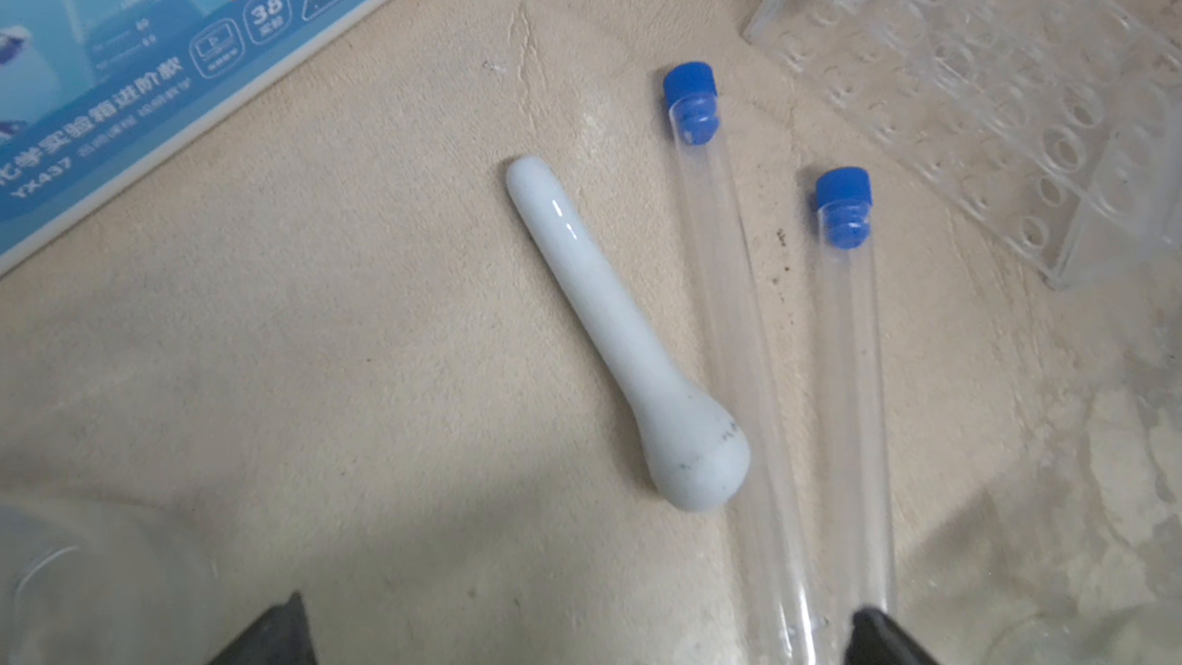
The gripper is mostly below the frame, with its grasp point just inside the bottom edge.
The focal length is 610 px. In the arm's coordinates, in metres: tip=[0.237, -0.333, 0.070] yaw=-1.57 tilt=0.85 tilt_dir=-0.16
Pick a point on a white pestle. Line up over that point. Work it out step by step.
White pestle: pixel (625, 334)
Going straight down, the gripper lands at: (527, 615)
Offset right in the image: about 0.023 m
Offset up in the image: about 0.062 m
Image right, in the arm's axes = (cos(yaw), sin(yaw)) = (cos(-1.57), sin(-1.57)) = (0.001, -1.000)
Image up, in the arm's axes = (-sin(yaw), cos(yaw)) = (1.000, 0.001)
Move = offset right * image right + offset up * image up = 0.023 * (0.001, -1.000) + 0.062 * (1.000, 0.001) = (0.062, -0.023) m
New position = tip + move = (0.237, -0.333) + (0.062, -0.023) = (0.299, -0.356) m
Length of the move = sqrt(0.062^2 + (-0.023)^2) = 0.066 m
Already lined up (within 0.02 m)? 0.066 >= 0.02, so no
